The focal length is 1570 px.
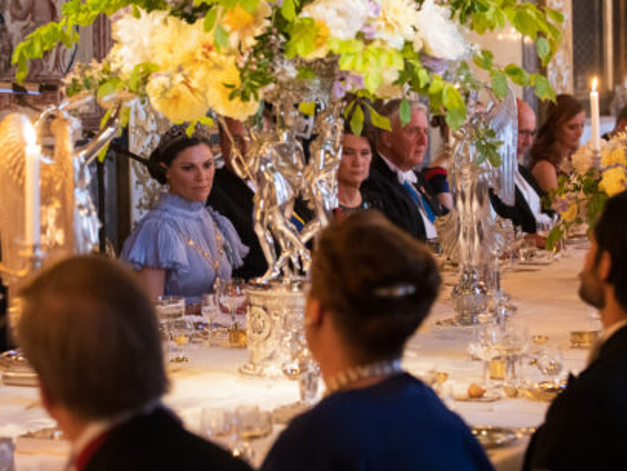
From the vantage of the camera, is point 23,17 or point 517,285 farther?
point 23,17

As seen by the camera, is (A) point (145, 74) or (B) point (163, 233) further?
(B) point (163, 233)

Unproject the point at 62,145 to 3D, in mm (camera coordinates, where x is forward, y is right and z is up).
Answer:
(3215, -518, 185)

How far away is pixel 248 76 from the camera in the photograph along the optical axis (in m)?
3.44

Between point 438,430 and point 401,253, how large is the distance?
28 centimetres

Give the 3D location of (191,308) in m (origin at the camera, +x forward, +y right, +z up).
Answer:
(4.93, -0.38, -0.23)

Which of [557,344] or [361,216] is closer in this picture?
[361,216]

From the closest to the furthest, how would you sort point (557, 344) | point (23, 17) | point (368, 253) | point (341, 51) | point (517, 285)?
point (368, 253), point (341, 51), point (557, 344), point (517, 285), point (23, 17)

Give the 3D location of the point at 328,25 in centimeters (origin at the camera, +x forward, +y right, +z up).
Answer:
(340, 3, 46)

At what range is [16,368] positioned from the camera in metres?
3.80

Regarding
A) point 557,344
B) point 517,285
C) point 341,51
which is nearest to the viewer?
point 341,51

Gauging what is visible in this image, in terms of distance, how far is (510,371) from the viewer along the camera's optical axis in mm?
3677

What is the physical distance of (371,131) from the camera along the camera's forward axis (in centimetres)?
731

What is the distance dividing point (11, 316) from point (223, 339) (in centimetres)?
141

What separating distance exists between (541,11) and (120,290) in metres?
2.20

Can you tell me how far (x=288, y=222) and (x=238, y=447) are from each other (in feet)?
3.64

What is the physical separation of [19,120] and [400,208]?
4.24 m

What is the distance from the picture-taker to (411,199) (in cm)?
726

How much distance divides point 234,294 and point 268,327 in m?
0.60

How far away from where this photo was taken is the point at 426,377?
3592mm

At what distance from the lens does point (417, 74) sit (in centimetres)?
360

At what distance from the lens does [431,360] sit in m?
4.02

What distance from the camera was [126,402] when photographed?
1999 mm
